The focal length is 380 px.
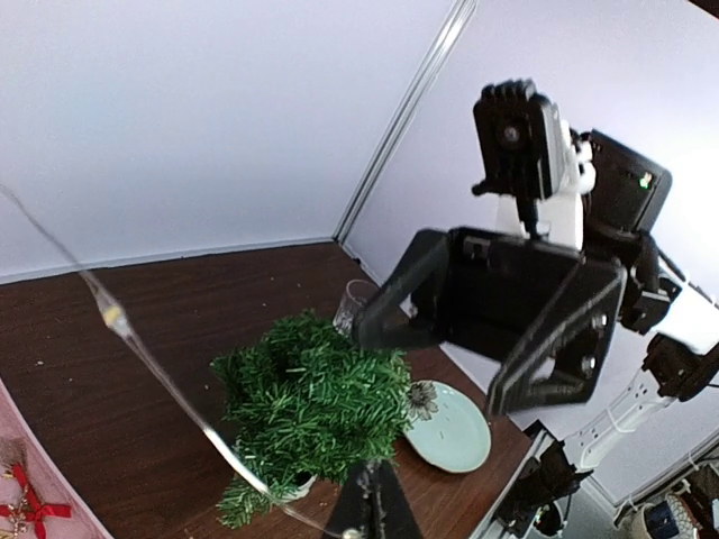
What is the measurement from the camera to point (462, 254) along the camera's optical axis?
0.211 meters

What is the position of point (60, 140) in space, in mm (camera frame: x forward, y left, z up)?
(399, 453, 205)

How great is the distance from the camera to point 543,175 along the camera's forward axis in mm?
154

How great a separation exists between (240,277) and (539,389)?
668 millimetres

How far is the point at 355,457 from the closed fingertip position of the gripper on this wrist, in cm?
24.5

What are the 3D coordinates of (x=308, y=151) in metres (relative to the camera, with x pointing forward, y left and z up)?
(0.777, 0.132, 0.280)

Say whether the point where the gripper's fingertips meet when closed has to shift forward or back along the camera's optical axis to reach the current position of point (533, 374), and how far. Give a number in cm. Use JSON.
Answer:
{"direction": "forward", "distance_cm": 3.5}

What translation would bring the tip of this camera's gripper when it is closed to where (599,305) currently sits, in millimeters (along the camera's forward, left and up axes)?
(43, -94, 43)

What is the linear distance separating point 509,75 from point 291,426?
795 mm

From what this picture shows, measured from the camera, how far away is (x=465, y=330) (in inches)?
8.27

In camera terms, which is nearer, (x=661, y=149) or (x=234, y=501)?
(x=234, y=501)

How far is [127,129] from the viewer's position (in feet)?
1.552

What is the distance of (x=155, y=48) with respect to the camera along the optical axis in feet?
1.374

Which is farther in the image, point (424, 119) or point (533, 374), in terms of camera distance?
point (424, 119)

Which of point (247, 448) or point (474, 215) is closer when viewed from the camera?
point (247, 448)

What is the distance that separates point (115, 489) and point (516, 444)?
70.7 centimetres

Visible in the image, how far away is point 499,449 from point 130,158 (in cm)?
84.4

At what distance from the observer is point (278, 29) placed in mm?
530

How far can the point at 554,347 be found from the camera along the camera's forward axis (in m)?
0.131

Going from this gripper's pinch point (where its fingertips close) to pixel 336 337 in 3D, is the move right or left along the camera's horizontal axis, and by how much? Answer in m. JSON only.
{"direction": "left", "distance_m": 0.027}

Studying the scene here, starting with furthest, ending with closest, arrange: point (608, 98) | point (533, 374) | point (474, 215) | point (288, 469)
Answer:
1. point (474, 215)
2. point (608, 98)
3. point (288, 469)
4. point (533, 374)

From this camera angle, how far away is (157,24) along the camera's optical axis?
39.4 cm

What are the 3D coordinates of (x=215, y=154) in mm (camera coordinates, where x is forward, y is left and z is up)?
(624, 281, 230)

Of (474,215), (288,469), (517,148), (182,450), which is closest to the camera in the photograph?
(517,148)

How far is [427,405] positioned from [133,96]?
717 mm

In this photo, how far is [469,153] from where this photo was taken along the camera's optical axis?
79.8 cm

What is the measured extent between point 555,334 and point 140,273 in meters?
0.673
